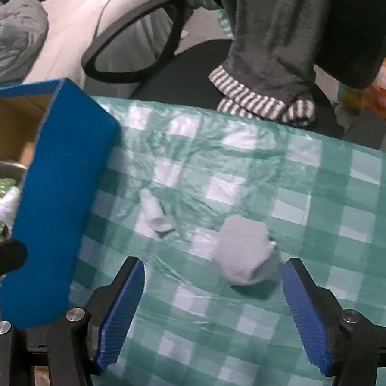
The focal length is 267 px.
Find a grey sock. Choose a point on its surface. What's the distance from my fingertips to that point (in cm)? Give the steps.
Where the fingertips would meet: pixel (214, 270), depth ≈ 12.9 cm
Grey sock: pixel (245, 255), depth ≈ 21.7 cm
Ahead = object depth − fingertip depth = 21.7 − 12.9 = 8.8 cm
Right of the fingertips ≈ 2.7 cm
Down from the fingertips ≈ 1.3 cm
Straight-line distance = √(ahead² + right² + down²) = √(8.8² + 2.7² + 1.3²) = 9.3 cm
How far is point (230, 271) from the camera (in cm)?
22.3
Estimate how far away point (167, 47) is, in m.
0.627
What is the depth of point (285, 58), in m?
0.463
